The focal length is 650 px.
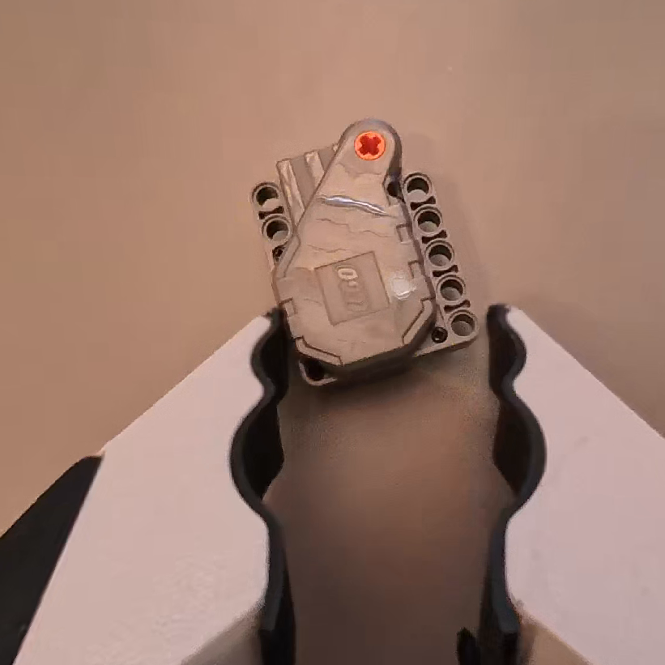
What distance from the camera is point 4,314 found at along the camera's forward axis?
0.167 m

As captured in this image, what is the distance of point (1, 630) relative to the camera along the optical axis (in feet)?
0.229

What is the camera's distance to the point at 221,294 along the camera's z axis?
0.530ft

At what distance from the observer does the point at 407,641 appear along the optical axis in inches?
5.45

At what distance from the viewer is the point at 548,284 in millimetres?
152

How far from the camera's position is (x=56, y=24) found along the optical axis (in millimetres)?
183

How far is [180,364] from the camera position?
15.9 centimetres
